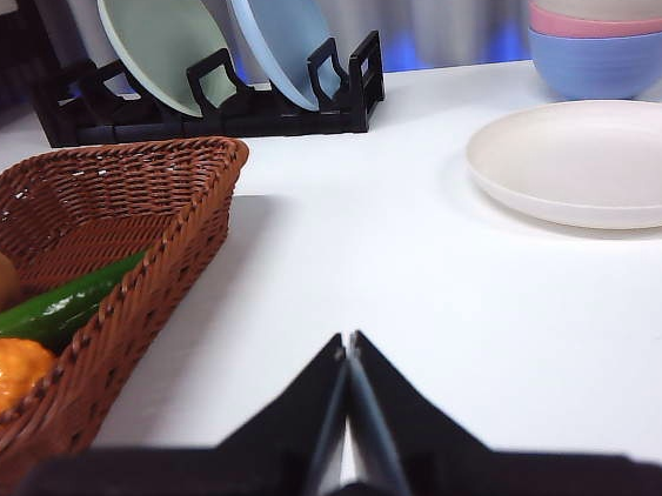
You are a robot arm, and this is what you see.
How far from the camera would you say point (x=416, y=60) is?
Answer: It's 0.800 meters away.
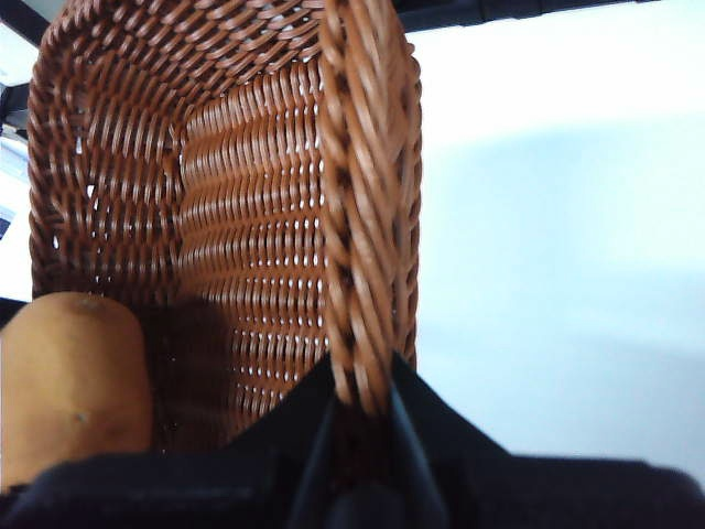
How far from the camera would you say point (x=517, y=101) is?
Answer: It's 0.408 meters away.
